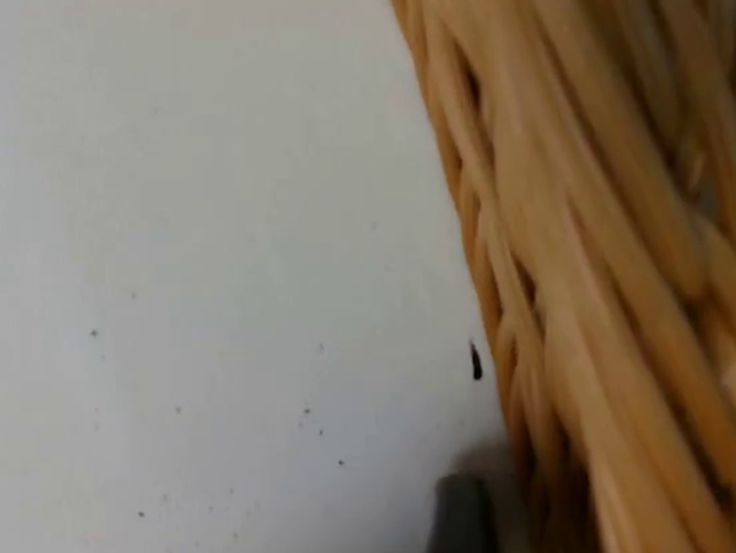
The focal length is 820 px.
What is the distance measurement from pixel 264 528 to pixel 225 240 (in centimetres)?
3.8

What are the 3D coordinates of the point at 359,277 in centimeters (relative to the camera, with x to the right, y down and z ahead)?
(-0.1, 0.0, 11.3)

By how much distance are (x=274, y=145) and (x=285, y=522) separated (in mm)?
50

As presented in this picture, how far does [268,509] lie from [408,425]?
23 mm

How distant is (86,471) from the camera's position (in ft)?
0.34

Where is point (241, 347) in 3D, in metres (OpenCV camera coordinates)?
(-0.016, 0.009, 0.107)

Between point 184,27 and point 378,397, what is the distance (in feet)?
0.18

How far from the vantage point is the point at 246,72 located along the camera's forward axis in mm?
106

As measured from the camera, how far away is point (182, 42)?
0.10m

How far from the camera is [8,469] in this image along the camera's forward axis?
0.10m

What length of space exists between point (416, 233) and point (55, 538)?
0.200ft

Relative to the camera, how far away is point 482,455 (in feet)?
0.39

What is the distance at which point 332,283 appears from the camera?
111 mm

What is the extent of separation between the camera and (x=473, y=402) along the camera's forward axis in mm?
120

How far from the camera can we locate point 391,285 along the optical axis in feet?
0.38

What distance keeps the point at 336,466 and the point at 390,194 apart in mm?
38

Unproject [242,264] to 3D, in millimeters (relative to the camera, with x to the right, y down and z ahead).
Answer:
(-16, -2, 107)

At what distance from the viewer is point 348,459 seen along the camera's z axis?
11.3 cm
